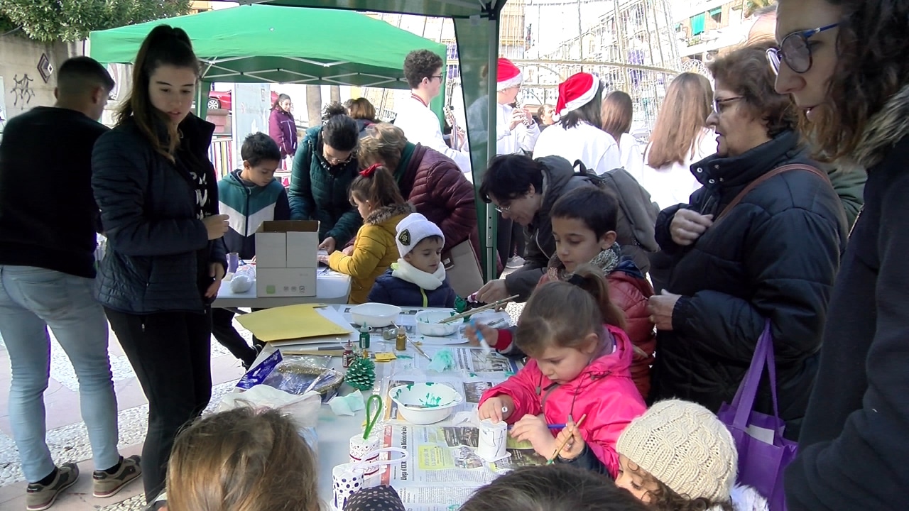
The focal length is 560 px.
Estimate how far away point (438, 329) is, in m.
2.26
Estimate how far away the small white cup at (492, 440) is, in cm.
130.8
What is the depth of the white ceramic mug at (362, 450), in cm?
121.3
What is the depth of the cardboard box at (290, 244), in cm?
272.3
